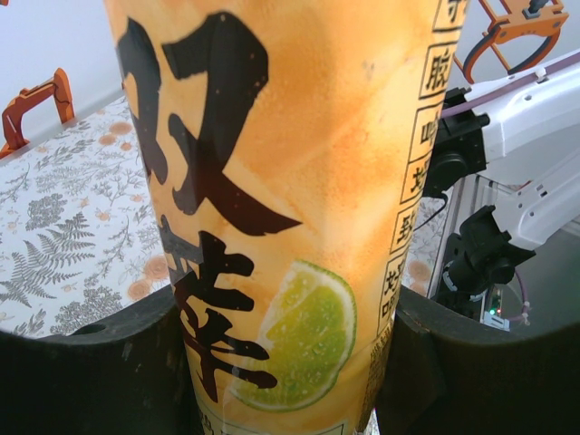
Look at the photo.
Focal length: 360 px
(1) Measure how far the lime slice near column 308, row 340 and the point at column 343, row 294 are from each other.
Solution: 13 millimeters
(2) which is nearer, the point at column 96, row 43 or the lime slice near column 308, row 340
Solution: The lime slice near column 308, row 340
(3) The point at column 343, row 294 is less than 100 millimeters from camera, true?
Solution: Yep
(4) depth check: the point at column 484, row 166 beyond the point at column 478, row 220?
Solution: Nope
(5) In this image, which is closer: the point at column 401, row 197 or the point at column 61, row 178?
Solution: The point at column 401, row 197
